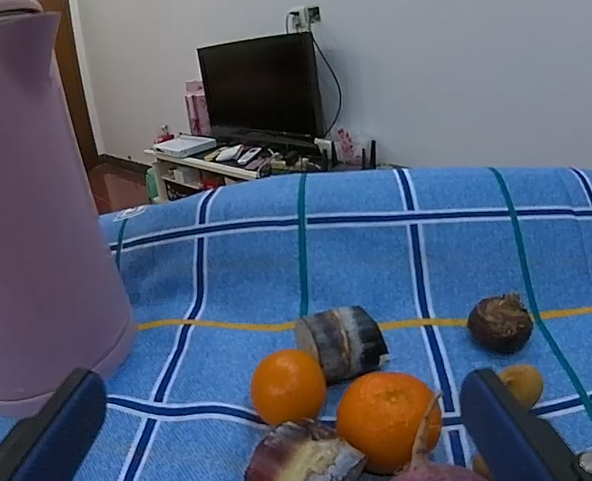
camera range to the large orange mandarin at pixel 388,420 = 15.8 cm
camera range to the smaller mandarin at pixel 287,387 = 18.6 cm
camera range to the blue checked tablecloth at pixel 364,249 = 29.4 cm
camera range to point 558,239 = 27.2 cm
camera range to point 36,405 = 20.6 cm
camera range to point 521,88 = 116.4 cm
